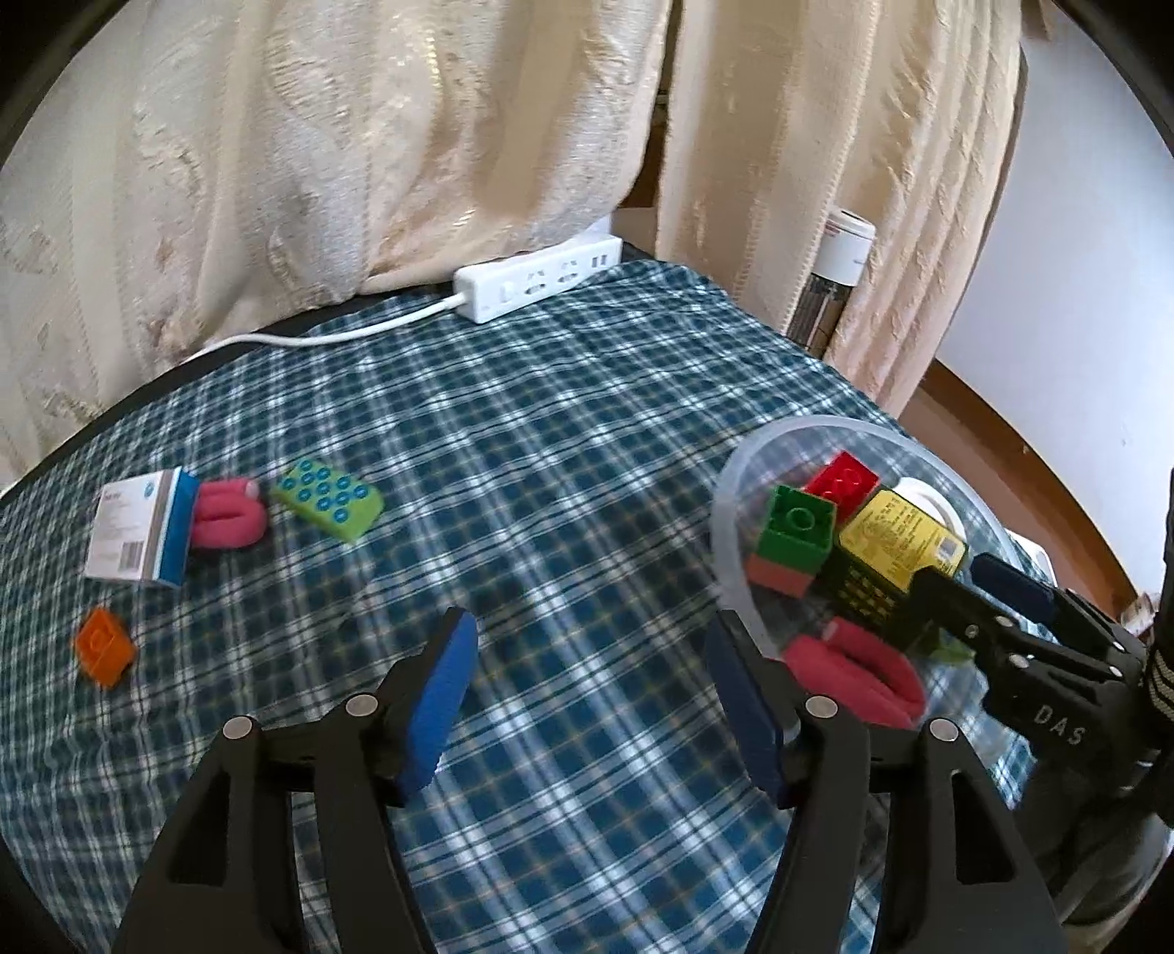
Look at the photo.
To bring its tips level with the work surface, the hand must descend 2.4 inches.
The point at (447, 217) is 2.8 inches above the work surface.
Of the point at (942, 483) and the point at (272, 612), the point at (942, 483) is higher.
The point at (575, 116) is 6.8 inches above the work surface.
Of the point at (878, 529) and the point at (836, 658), the point at (878, 529) is higher.
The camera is 7.2 inches above the work surface.
